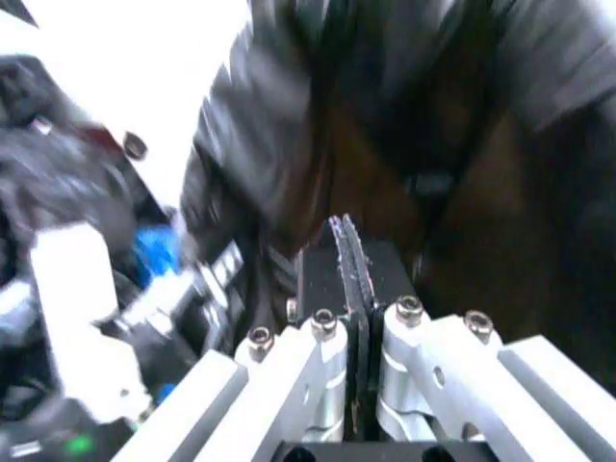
Question: What's the depth to the surface at (142, 263)? Roughly is fine. Say it as you would aloud.
Answer: Six hundred forty-six millimetres.

Question: The surface at (19, 312) nearer to the lens than the surface at (56, 330)? True or false?
Answer: False.

Question: Say whether the surface at (99, 153) is located less than 480 millimetres from the camera that shot this. True or false?
Answer: False.

Question: Would the surface at (133, 145) be farther from the viewpoint than the surface at (22, 346)? True or false?
Answer: True.

Question: What depth does the camera see the surface at (113, 162) at? Roughly is fine. Say it as you would aloud.
Answer: Six hundred eighty-six millimetres.

